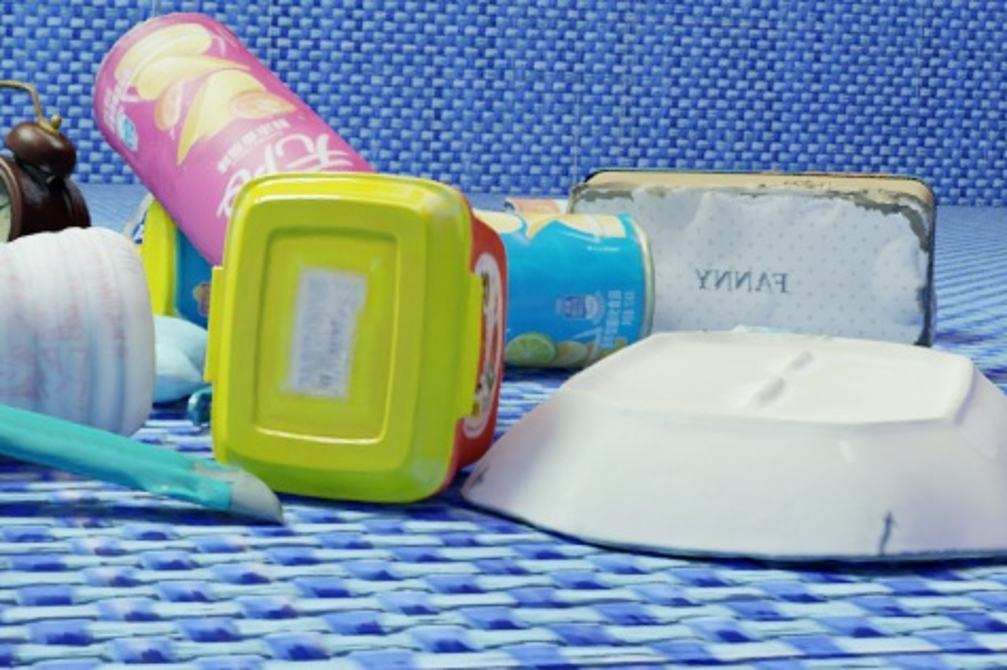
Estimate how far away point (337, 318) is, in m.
0.532
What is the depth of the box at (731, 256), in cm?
90.2
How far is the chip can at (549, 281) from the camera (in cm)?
82.5
